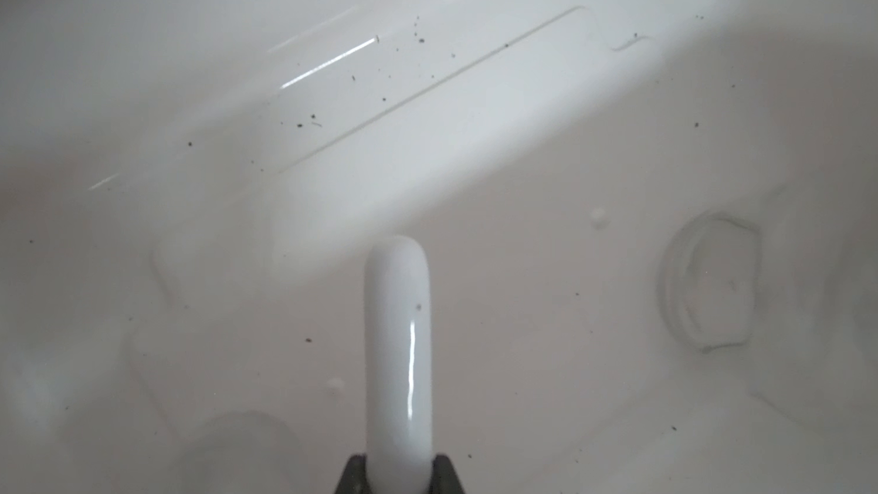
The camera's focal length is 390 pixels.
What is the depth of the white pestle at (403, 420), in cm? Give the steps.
True size: about 1.3 cm
Edge pixels: (366, 420), (432, 420)
Size in pixels = 432 - 366 = 66 px
Depth = focal length * true size / size in pixels = 390 * 1.3 / 66 = 7.7 cm
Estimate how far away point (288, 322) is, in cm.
13.1
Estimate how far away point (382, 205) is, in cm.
13.4
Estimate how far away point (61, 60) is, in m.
0.115
